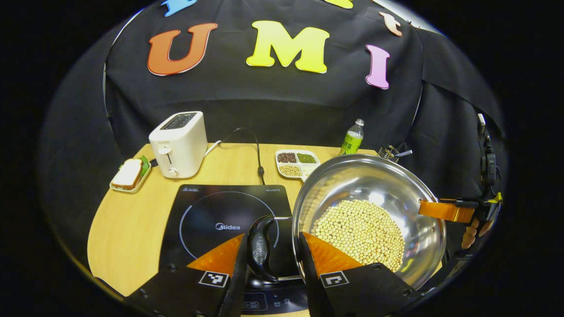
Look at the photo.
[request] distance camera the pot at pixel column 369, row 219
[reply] Its depth is about 7.6 inches.
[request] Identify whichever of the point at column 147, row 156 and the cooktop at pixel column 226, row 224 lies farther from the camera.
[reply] Looks like the point at column 147, row 156.
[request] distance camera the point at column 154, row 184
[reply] It's roughly 13.4 inches from the lens.
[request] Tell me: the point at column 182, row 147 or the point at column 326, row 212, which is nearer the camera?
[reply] I'd say the point at column 326, row 212.
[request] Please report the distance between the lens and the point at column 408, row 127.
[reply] Roughly 29.0 inches.
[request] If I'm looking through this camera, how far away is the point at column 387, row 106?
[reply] Estimated at 26.8 inches.
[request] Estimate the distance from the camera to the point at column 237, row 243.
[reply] Around 4.3 inches.
